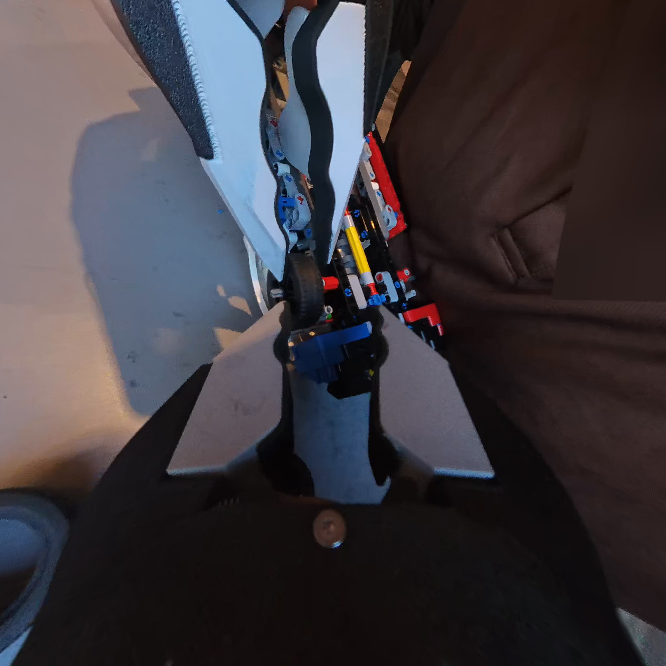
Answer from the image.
> What depth does the camera see the point at (358, 354) at? Answer in a sentence.
From where the picture was taken, the point at (358, 354) is about 15.3 centimeters away.
> What depth does the camera see the point at (79, 288) at? Answer in a sentence.
From where the picture was taken, the point at (79, 288) is about 13.6 centimeters away.
> What depth does the camera see the point at (487, 360) at? Answer in a sentence.
From where the picture was taken, the point at (487, 360) is about 17.9 centimeters away.
> What depth does the camera see the point at (529, 262) at? Answer in a sentence.
From where the picture was taken, the point at (529, 262) is about 14.3 centimeters away.
> What depth does the camera see the point at (70, 419) at? Answer in a sentence.
From where the picture was taken, the point at (70, 419) is about 11.6 centimeters away.
> What depth does the camera see the point at (173, 389) at? Answer in a sentence.
From where the picture was taken, the point at (173, 389) is about 14.1 centimeters away.
> What's the camera depth reading for the point at (103, 421)? Answer in a sentence.
The camera sees the point at (103, 421) at a depth of 12.1 centimeters.
> I want to know how far the point at (79, 288) is from the point at (487, 360). Answer in a sentence.
The Euclidean distance from the point at (79, 288) to the point at (487, 360) measures 23.0 centimeters.
